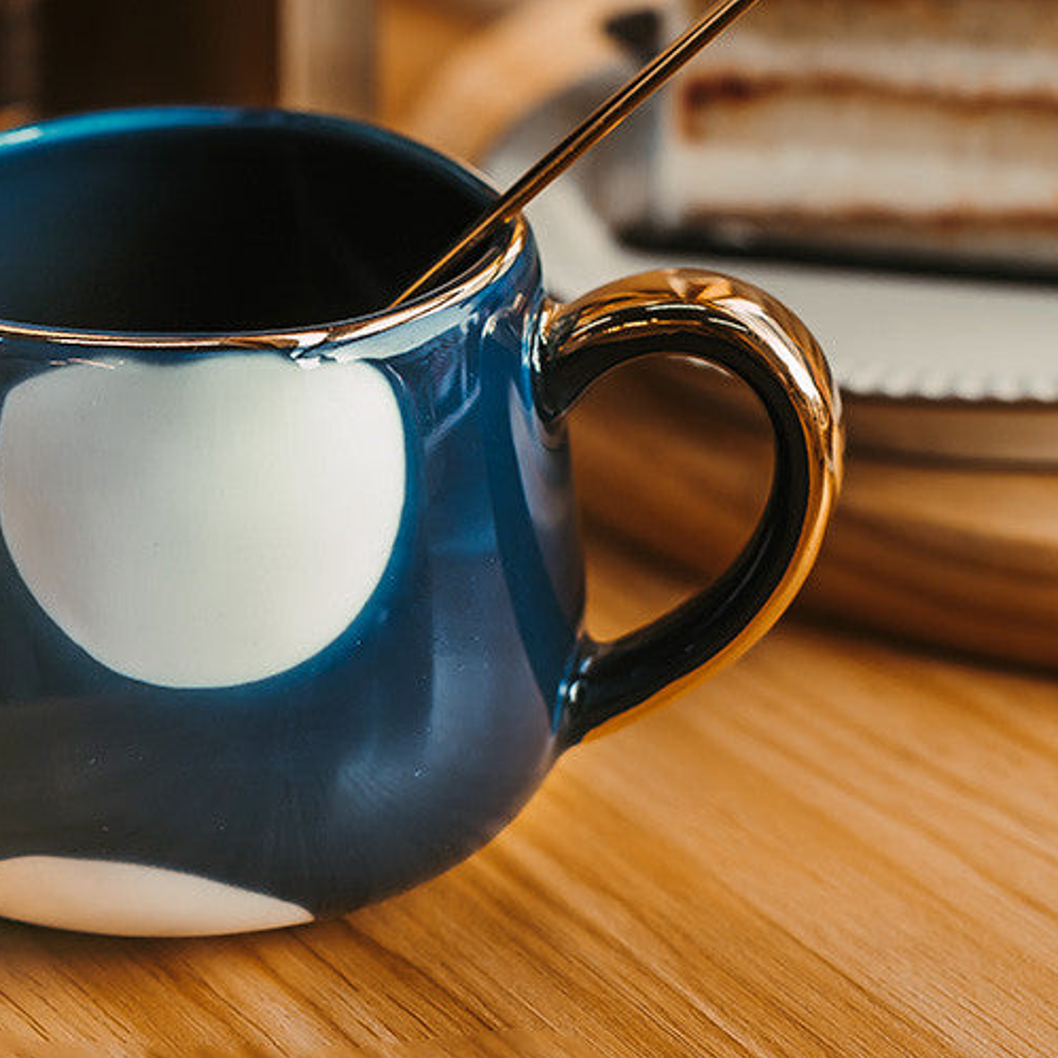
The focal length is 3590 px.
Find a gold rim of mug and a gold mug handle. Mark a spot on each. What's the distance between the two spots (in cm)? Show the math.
Gold rim of mug: at (174, 338), depth ≈ 39.3 cm
Gold mug handle: at (791, 484), depth ≈ 41.9 cm
Difference in the image plane ≈ 7.4 cm
Depth difference = 41.9 - 39.3 = 2.6 cm
Total distance = sqrt(difference in the image plane^2 + depth difference^2) = sqrt(7.4^2 + 2.6^2) = 7.8 cm
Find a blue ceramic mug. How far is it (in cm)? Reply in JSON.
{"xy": [210, 516], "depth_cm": 39.6}
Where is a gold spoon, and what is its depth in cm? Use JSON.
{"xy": [675, 56], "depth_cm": 41.2}
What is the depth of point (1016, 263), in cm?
55.5
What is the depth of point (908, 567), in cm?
48.9
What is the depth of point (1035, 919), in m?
0.441
